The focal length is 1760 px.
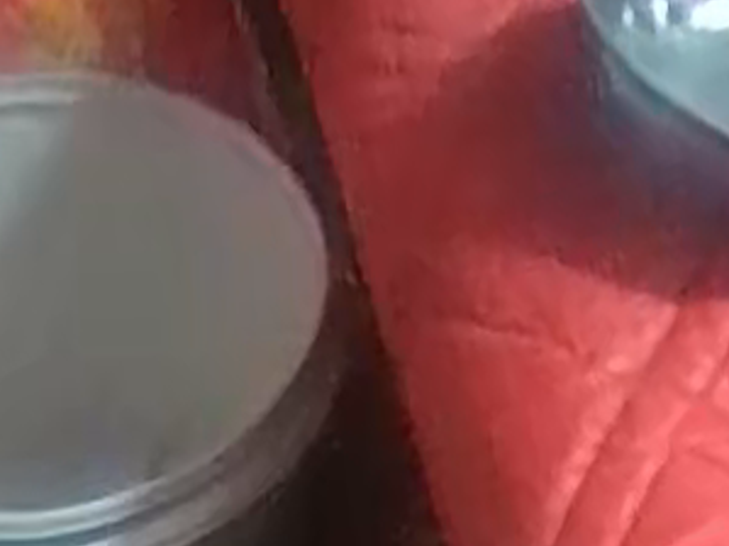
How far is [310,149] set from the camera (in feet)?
3.478

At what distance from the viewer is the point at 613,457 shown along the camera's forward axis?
45.6 centimetres

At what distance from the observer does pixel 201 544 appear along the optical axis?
670mm

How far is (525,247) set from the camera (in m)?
0.512

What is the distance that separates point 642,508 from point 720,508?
1.9 cm

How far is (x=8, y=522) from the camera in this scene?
0.676 m

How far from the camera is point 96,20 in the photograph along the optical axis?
0.911 m

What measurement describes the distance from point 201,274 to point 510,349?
0.446 metres

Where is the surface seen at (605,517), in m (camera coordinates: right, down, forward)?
(0.061, 0.062, 0.445)

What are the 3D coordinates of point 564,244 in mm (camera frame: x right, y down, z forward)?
(57, -8, 504)

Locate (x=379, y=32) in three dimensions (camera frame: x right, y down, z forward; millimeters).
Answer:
(5, -84, 623)

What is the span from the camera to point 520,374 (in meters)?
0.489

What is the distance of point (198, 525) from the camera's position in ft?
2.215

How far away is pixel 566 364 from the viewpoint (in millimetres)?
480
